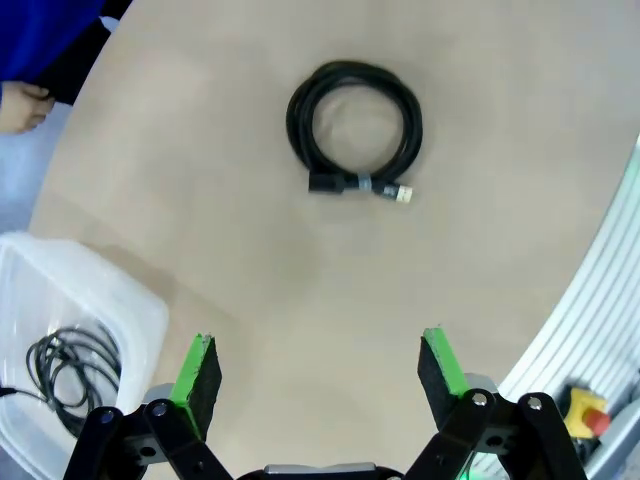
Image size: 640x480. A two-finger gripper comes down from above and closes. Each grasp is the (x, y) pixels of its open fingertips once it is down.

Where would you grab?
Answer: [[278, 121], [326, 123]]

